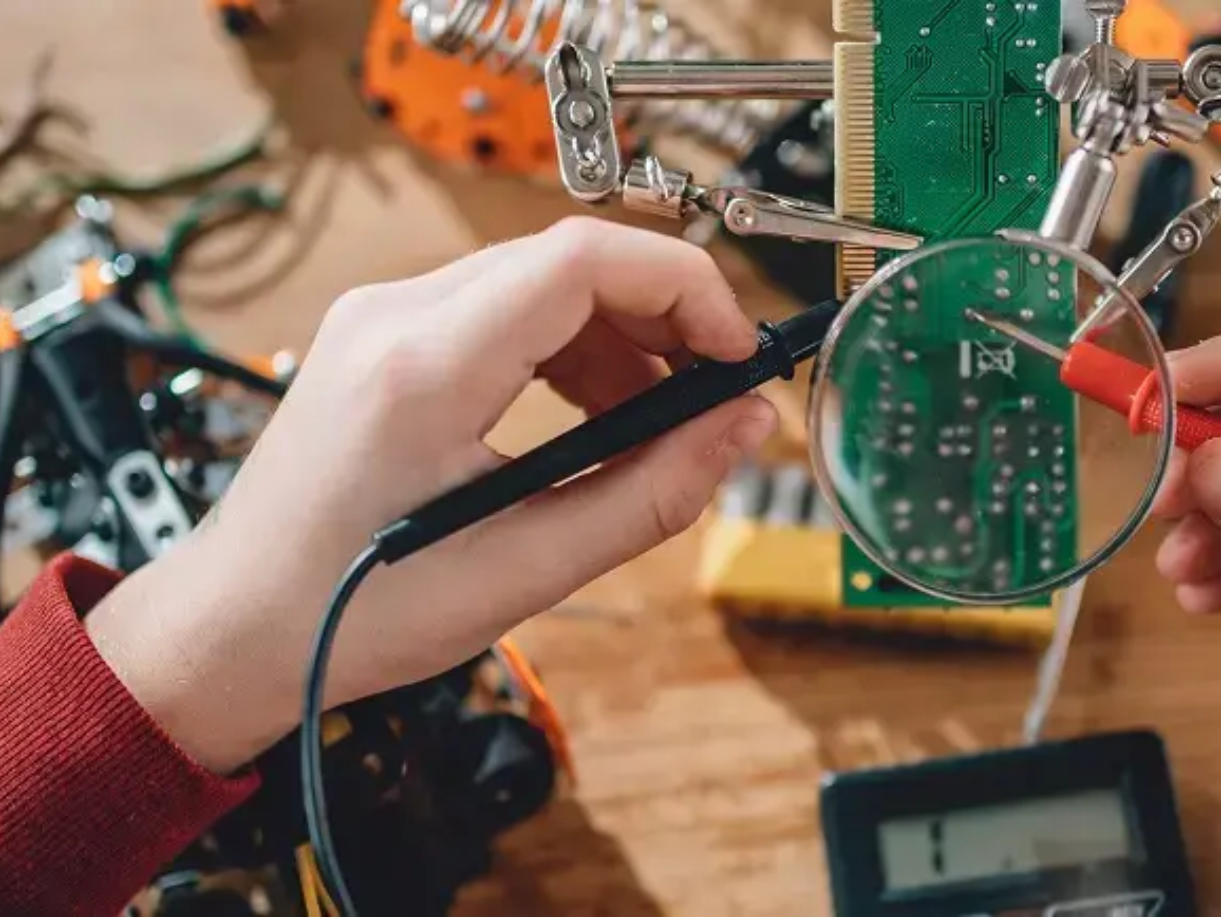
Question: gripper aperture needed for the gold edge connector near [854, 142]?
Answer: 7mm.

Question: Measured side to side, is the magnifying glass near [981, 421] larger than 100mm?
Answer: No.

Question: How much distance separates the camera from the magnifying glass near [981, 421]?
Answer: 354mm.

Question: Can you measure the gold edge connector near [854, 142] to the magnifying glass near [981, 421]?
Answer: 57mm.

